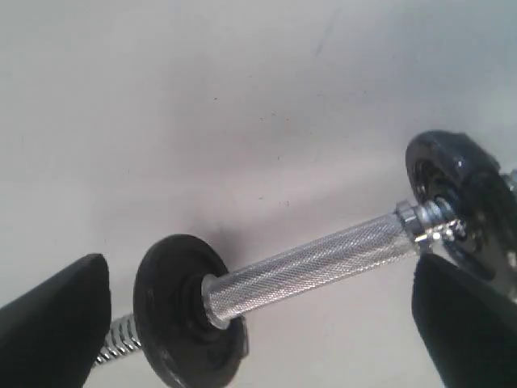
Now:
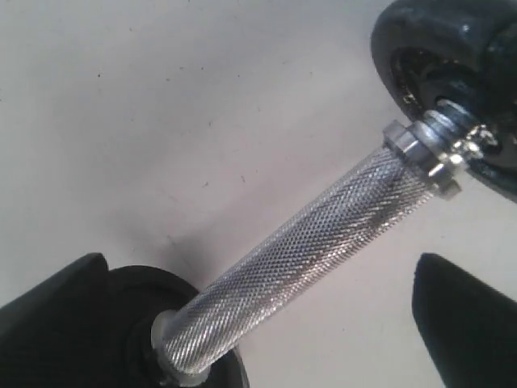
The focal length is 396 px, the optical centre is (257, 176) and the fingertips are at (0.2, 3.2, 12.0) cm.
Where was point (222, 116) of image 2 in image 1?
[288, 156]
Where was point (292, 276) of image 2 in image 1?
[309, 273]
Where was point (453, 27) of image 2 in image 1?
[454, 160]
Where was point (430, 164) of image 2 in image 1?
[419, 233]
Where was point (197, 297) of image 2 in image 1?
[239, 270]
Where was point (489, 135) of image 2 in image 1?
[461, 228]
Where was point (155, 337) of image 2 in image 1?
[204, 288]
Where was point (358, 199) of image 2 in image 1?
[367, 240]
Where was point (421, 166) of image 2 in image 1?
[413, 232]
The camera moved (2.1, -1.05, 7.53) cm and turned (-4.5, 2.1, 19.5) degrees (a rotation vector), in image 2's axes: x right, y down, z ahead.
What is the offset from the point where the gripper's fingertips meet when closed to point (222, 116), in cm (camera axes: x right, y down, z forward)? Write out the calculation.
Same point in image 1: (288, 156)
Lens distortion: small
Corrected for the turn = (288, 156) rotated by (4.5, -2.1, -19.5) degrees = (260, 118)
Shift in x = 260 - 222 = 38 px
Pixels from centre = 260 - 257 = 3 px
Depth = (focal length × move right - pixels from centre × move ahead) / shift = (396 × 2.1 - 3 × 7.53) / 38 = (831.6 - 22.59) / 38 = 809.01 / 38 = 21.3 cm
Right of the camera = (x - centre x) × depth / focal length = (222 - 257) × 21.3 / 396 = -1.9 cm
Down from the camera = (y - centre y) × depth / focal length = (116 - 176) × 21.3 / 396 = -3.2 cm
From the fingertips = (right, down, depth) - fingertips = (-1.9, -3.2, 21.3) - (0.2, 3.2, 12.0) = (-2.1, -6.4, 9.3) cm
Would closing now pinch that exact spot? no
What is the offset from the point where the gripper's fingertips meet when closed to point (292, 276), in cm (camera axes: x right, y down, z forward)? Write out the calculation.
Same point in image 1: (309, 273)
Lens distortion: small
Corrected for the turn = (309, 273) rotated by (4.5, -2.1, -19.5) degrees = (318, 221)
Shift in y = 221 - 276 = -55 px
Pixels from centre = 221 - 176 = 45 px
Depth = (focal length × move down - pixels from centre × move ahead) / shift = (396 × (-1.05) - 45 × 7.53) / (-55) = (-415.8 - 338.85) / (-55) = -754.65 / (-55) = 13.7 cm
Right of the camera = (x - centre x) × depth / focal length = (292 - 257) × 13.7 / 396 = 1.2 cm
Down from the camera = (y - centre y) × depth / focal length = (276 - 176) × 13.7 / 396 = 3.5 cm
From the fingertips = (right, down, depth) - fingertips = (1.2, 3.5, 13.7) - (0.2, 3.2, 12.0) = (1.0, 0.3, 1.7) cm
Would closing now pinch that exact spot? no
